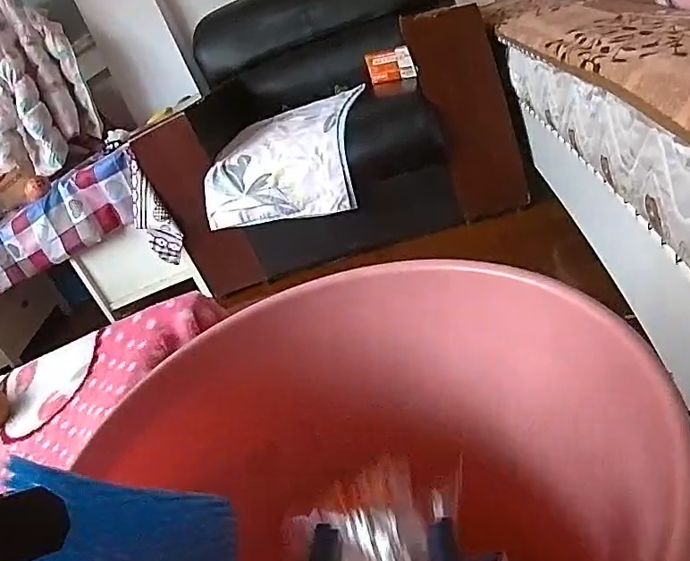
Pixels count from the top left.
### What's the camera depth reading for the pink bin at (558,379)?
about 191mm

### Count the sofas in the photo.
There is one sofa.

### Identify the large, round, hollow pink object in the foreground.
A plastic bin or tub

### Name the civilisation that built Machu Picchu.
Machu Picchu was built by the Inca civilisation.

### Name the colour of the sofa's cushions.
Black

### Please report the distance between the lens and the spot at pixel (157,556).
about 145mm

### Give the depth of the spot at pixel (561,29) relative to the camera.
about 836mm

